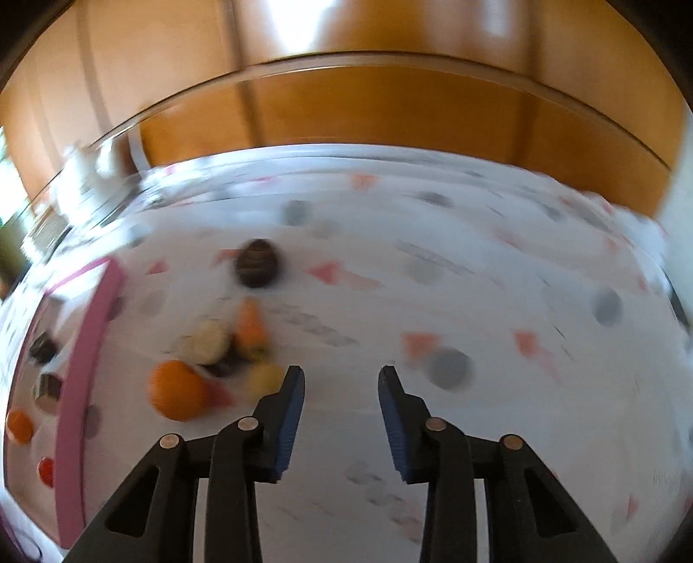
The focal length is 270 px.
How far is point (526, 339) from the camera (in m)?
0.164
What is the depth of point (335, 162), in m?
0.304
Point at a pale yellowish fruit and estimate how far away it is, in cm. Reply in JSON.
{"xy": [267, 377], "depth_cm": 14.3}
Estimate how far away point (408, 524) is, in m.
0.100
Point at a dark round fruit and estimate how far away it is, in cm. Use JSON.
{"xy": [257, 262], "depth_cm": 20.3}
